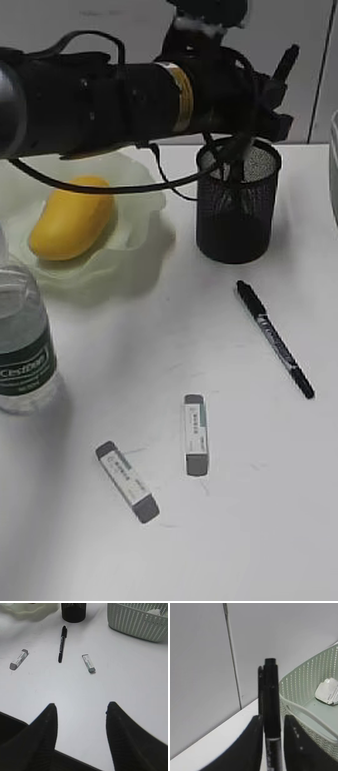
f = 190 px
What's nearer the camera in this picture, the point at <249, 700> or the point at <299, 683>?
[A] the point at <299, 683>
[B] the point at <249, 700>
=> [A] the point at <299, 683>
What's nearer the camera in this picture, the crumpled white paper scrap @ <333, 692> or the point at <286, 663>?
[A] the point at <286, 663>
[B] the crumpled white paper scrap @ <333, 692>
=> [B] the crumpled white paper scrap @ <333, 692>
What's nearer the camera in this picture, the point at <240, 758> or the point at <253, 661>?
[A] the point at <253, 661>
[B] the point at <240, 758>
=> [B] the point at <240, 758>
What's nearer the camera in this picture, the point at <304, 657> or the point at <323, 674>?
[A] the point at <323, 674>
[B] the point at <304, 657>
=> [A] the point at <323, 674>
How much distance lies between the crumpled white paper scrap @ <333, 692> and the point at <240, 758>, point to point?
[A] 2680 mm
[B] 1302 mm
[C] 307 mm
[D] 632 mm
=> [C] 307 mm
